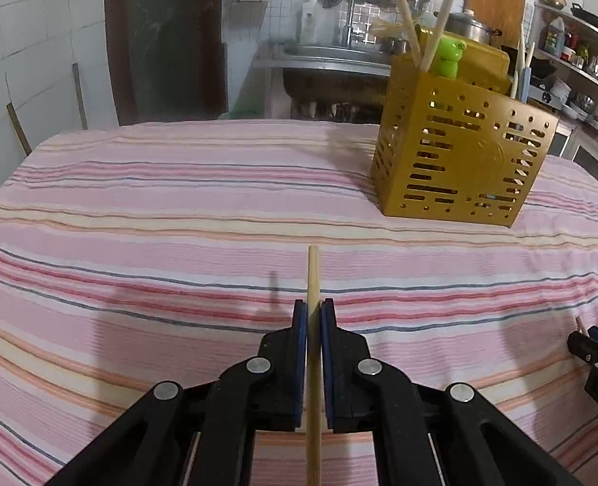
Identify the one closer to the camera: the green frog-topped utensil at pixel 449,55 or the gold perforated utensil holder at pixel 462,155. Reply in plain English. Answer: The green frog-topped utensil is nearer the lens.
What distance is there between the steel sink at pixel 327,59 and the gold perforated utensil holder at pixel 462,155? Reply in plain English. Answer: About 78.4 cm apart.
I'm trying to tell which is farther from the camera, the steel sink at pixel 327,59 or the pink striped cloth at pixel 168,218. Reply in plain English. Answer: I'd go with the steel sink.
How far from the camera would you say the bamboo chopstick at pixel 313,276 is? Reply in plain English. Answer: That's 13.4 cm.
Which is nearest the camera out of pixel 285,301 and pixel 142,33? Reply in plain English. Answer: Pixel 285,301 sits closer.
